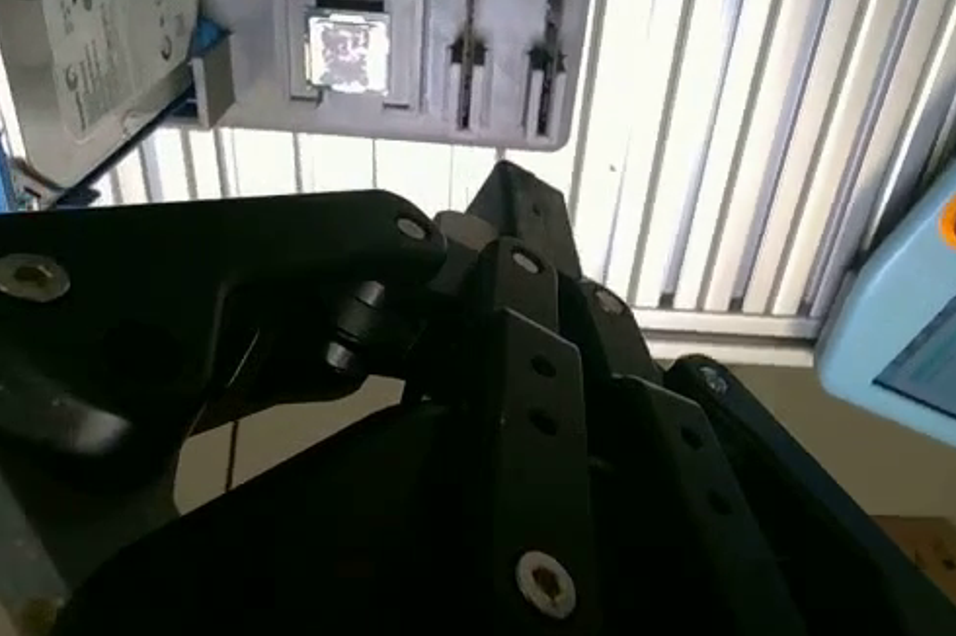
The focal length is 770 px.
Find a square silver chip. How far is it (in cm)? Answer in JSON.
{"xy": [348, 43], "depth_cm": 33.6}
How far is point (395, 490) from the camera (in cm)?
7.5
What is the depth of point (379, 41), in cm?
33.6
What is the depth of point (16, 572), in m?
0.064
